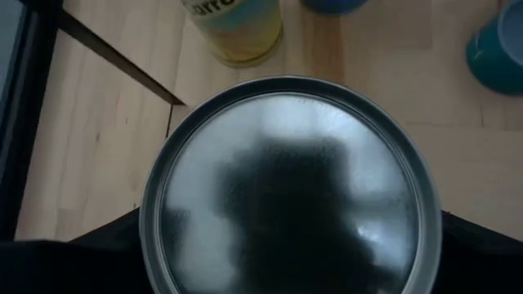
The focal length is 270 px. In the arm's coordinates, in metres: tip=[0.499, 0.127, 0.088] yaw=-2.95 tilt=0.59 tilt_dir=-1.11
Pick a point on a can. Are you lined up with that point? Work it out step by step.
Can: pixel (290, 188)
Going straight down, the gripper lands at: (288, 196)
Error right in the image: about 0.005 m
Error up in the image: about -0.001 m
Image right, in the arm's axes = (cos(yaw), sin(yaw)) = (cos(-2.95), sin(-2.95)) = (-0.982, -0.190)
Image up, in the arm's axes = (-sin(yaw), cos(yaw)) = (0.190, -0.982)
Move = error right * image right + error up * image up = 0.005 * (-0.982, -0.190) + (-0.001) * (0.190, -0.982) = (-0.005, 0.000) m
Goal = tip + move = (0.499, 0.127) + (-0.005, 0.000) = (0.494, 0.127) m
Length of the move = sqrt((-0.005)^2 + 0.000^2) = 0.005 m
Lined up (within 0.02 m)? 0.005 < 0.02, so yes
